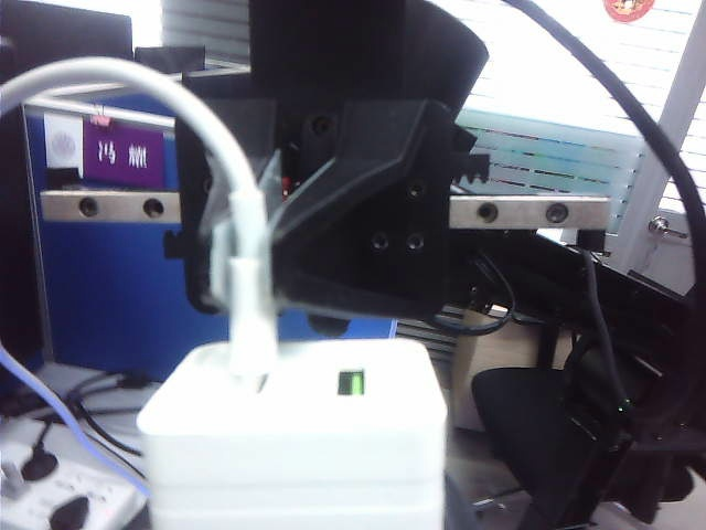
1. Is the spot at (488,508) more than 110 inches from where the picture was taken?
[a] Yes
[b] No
b
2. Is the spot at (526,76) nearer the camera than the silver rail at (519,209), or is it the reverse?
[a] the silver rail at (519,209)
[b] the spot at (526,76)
a
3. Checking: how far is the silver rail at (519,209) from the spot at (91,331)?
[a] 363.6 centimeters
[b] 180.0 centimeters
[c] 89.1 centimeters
c
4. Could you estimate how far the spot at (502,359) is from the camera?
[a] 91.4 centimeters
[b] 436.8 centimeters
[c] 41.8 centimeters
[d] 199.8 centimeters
d
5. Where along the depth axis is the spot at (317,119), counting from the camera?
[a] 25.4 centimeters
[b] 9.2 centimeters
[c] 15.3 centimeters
c
